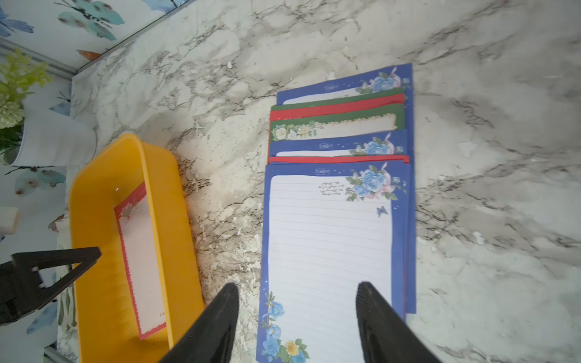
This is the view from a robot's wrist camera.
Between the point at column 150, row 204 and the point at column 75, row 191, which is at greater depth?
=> The point at column 75, row 191
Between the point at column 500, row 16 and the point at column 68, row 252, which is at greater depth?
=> The point at column 68, row 252
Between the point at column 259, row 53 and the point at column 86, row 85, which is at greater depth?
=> The point at column 86, row 85
